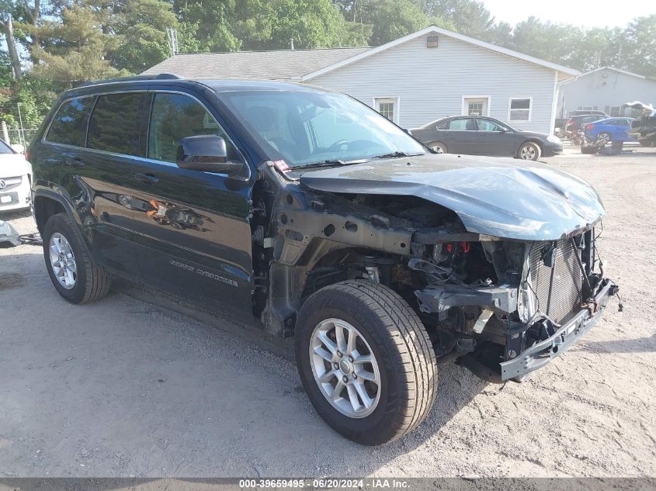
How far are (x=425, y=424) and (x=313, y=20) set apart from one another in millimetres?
49402

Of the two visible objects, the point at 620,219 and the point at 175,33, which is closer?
the point at 620,219

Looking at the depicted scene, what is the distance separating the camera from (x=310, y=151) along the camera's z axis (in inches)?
138

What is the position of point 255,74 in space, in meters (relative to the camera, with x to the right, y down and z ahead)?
(-3.39, -8.02, 24.14)

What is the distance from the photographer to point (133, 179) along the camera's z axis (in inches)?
156

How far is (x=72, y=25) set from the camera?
3161 centimetres

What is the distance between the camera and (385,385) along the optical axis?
2670 mm

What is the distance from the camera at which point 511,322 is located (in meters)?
2.64

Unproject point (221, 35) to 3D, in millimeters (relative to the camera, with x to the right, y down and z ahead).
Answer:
(-8722, -17252, 42156)

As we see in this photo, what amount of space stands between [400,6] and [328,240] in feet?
230

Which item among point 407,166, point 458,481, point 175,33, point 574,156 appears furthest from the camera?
point 175,33

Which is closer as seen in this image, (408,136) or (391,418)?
(391,418)

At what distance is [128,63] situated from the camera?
38.4m

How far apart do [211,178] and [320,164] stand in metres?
0.72

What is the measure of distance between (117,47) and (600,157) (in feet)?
101

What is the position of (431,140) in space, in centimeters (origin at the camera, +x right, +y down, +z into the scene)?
(350, -358, 1742)

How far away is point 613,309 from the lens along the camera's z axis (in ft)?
15.3

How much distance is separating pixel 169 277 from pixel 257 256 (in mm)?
1040

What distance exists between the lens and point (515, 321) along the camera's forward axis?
8.74 ft

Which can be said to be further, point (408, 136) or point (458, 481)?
point (408, 136)

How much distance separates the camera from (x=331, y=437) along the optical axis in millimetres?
2998

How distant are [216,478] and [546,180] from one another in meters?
2.51

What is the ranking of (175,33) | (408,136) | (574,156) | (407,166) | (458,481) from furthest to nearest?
(175,33)
(574,156)
(408,136)
(407,166)
(458,481)
